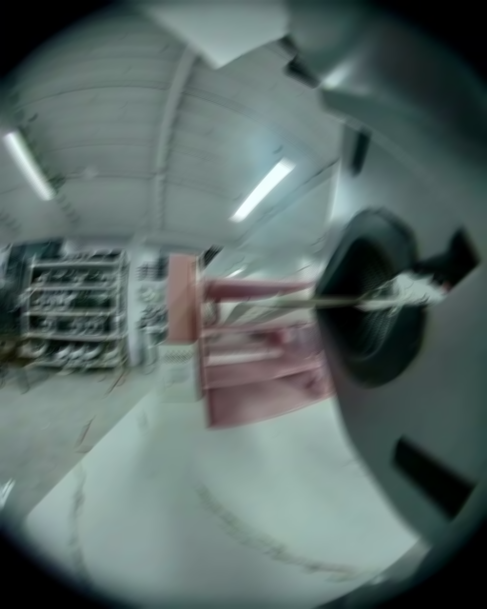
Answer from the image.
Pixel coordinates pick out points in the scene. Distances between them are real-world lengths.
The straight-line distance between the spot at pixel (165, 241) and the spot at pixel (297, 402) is 3.55 meters.
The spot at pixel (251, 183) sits 1.85 meters from the camera.
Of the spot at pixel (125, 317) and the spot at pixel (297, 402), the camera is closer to the spot at pixel (297, 402).
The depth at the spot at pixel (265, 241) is 3.63 meters.
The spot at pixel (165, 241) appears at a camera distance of 2.83 meters.
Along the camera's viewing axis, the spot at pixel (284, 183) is 1.82 meters out.
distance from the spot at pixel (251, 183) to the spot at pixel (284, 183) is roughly 0.53 meters
